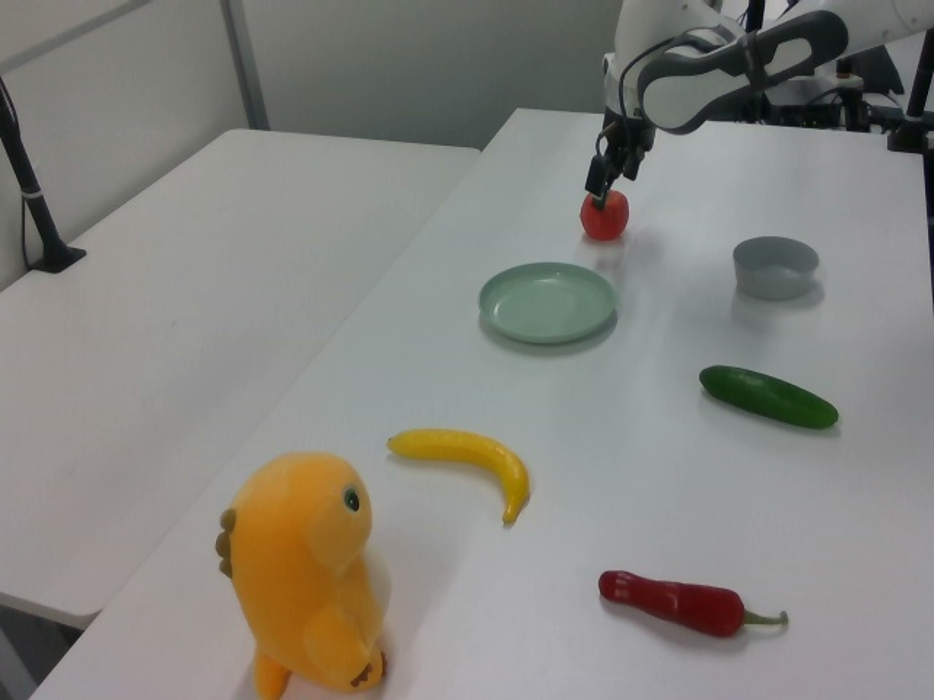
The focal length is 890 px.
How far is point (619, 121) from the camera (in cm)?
127.3
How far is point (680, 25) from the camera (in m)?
1.138
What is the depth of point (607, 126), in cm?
129.1
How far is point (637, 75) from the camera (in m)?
1.197
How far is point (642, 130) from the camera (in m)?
1.271
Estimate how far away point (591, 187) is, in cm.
132.9
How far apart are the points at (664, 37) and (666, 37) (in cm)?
0.2
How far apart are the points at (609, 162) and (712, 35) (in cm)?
23.5
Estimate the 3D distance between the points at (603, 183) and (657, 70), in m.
0.245
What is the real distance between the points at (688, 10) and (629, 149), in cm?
24.6
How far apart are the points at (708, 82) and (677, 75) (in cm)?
3.9
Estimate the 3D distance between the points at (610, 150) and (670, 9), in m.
0.238
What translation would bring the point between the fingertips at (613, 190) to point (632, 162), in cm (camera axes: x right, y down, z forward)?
3.0, -4.4, -0.1
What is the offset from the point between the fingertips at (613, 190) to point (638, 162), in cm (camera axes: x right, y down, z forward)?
3.8, -4.2, -0.8
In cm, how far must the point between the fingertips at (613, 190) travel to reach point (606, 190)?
7.0
